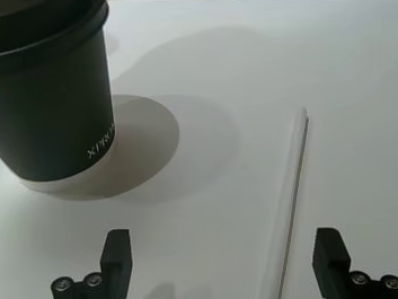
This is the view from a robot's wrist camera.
[request] Measure how far the straw at x=288, y=207 and the point at x=26, y=177 are from each other. Answer in m. Digits only.
[reply] 0.144
[request] I'd like to know the distance between the point at x=273, y=128 and the point at x=301, y=171. Answer in m. Digits only.
[reply] 0.041
[request] How far does the camera sit from the straw at x=288, y=207? Answer in m. Digits only.
[reply] 0.239
[request] For this image, determine the depth of the point at x=366, y=111. Answer in m. Digits only.
[reply] 0.295
[request] Is it the case that the point at x=26, y=177 is closer to the camera than the point at x=273, y=128?
[reply] Yep.
